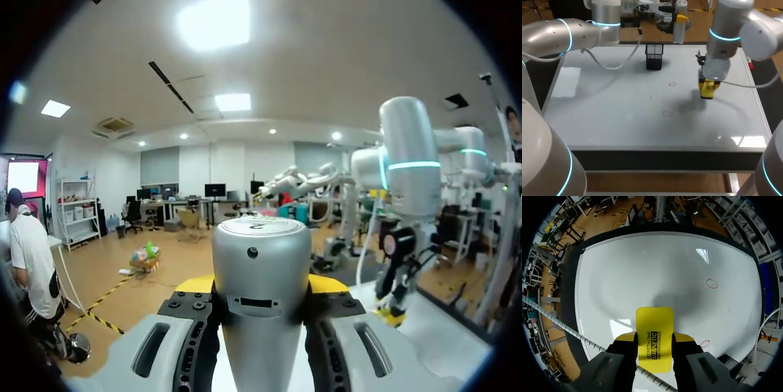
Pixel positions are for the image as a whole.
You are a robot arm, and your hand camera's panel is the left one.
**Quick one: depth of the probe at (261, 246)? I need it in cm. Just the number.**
6.8

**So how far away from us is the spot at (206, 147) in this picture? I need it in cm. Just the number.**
470.3

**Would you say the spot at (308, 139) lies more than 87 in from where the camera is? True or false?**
true

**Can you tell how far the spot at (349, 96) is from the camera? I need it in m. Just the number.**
2.301

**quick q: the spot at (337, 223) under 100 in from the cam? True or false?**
false

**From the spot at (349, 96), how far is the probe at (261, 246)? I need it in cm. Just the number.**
323.4

